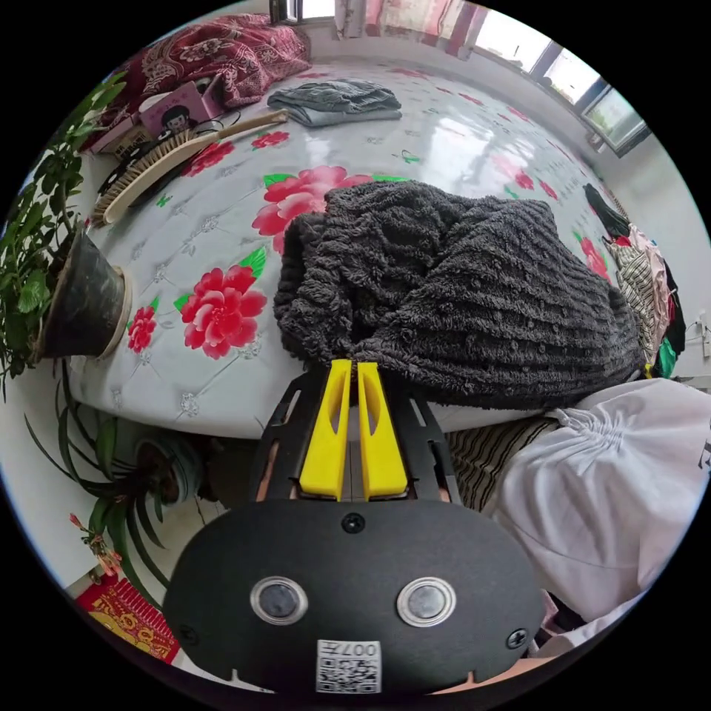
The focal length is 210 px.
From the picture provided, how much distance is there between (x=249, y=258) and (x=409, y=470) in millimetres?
290

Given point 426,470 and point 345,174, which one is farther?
point 345,174

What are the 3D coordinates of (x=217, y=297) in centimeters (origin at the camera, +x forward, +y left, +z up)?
(22.7, 18.1, 8.1)

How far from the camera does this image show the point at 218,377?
214mm

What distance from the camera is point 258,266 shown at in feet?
0.77

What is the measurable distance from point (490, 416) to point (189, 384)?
0.39 meters

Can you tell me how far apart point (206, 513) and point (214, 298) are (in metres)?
1.44

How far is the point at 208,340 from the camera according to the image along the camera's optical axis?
21.8 cm

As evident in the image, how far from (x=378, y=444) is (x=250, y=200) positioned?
1.200 feet

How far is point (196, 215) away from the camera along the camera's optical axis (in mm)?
232

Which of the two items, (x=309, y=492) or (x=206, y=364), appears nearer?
(x=309, y=492)

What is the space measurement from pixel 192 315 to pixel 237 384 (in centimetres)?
12.0

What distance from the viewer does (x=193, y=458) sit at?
543mm

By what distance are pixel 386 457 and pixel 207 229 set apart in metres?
0.37

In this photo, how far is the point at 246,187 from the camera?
24.0 cm

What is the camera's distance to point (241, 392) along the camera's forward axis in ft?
0.71

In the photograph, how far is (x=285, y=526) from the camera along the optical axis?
0.04 m

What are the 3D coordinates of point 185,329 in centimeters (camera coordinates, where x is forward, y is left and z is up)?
(21.8, 22.7, 4.0)

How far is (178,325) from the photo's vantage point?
0.715ft

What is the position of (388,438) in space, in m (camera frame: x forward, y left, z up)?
(0.077, -0.012, -0.030)

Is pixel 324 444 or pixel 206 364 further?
pixel 206 364
